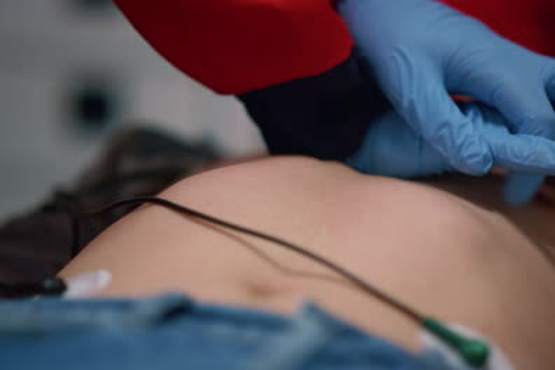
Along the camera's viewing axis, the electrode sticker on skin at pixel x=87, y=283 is 27.9 inches out.
